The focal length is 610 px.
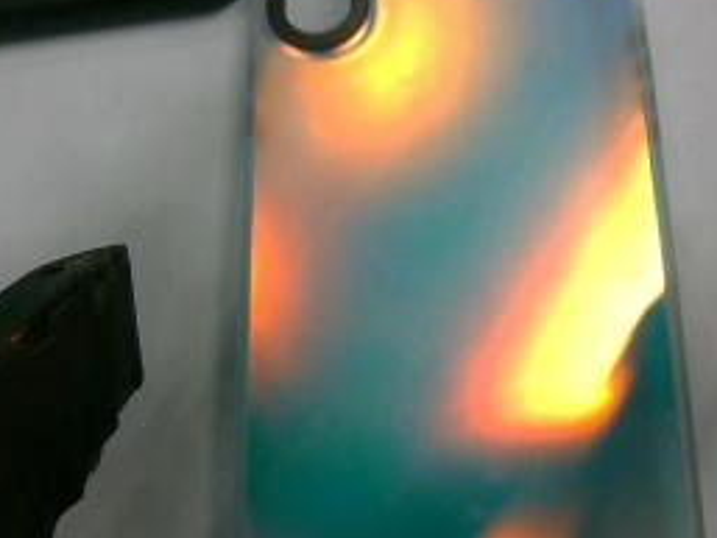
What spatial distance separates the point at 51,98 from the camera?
124 millimetres

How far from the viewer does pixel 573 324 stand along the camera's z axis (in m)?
0.102

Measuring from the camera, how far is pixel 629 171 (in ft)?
0.348

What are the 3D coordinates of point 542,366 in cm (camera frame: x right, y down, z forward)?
(3.1, 1.6, 10.1)

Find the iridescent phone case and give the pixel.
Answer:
[458, 291]

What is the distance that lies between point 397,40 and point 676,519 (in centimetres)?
9.5

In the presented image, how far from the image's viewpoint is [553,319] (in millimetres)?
102

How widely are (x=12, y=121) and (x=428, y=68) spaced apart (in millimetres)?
84

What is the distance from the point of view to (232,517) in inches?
4.25

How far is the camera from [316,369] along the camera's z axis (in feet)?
0.338

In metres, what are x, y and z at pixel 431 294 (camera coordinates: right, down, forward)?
(0.013, 0.004, 0.104)

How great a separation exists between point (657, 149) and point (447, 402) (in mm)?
60

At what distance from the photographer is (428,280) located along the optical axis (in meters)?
0.104

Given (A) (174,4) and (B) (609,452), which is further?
(A) (174,4)

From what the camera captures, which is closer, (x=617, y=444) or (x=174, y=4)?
(x=617, y=444)

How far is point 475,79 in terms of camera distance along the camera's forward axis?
0.110 metres

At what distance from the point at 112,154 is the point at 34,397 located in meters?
0.066
